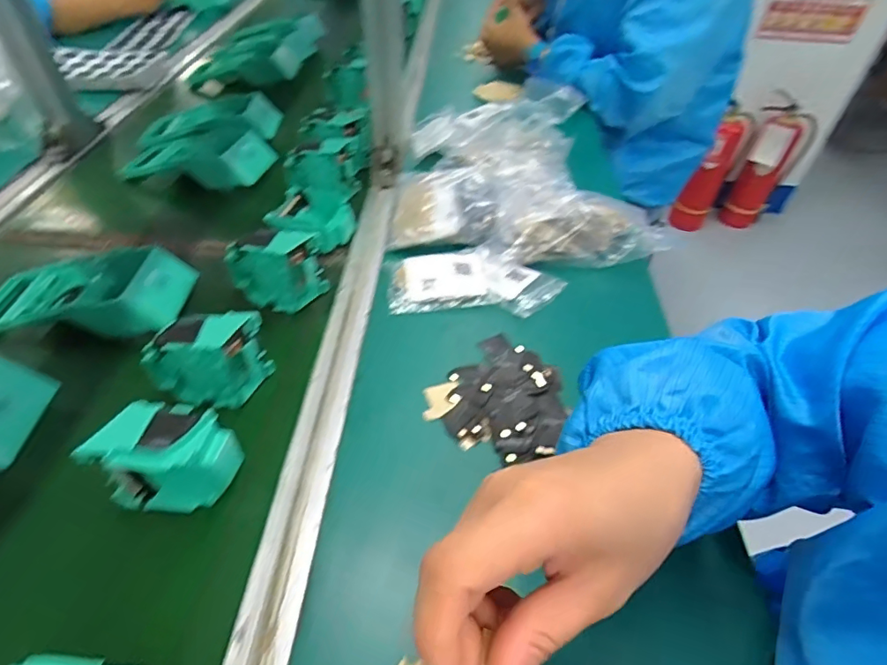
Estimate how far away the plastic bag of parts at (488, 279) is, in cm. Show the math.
Edge pixels: (390, 280), (566, 284)
Real size ≈ 18.6 cm
Size in pixels = sqrt((566 - 390)^2 + (284 - 280)^2) = 176 px
Focal length ≈ 510 px
Distance = focal length * real size / size in pixels = 510 * 18.6 / 176 = 53.9 cm
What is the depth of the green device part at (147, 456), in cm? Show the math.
Edge pixels: (71, 456), (244, 456)
Real size ≈ 11.7 cm
Size in pixels = 244 - 71 = 173 px
Distance = focal length * real size / size in pixels = 510 * 11.7 / 173 = 34.5 cm
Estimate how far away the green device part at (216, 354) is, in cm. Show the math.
Edge pixels: (140, 363), (274, 363)
Real size ≈ 10.8 cm
Size in pixels = 274 - 140 = 134 px
Distance = focal length * real size / size in pixels = 510 * 10.8 / 134 = 41.1 cm
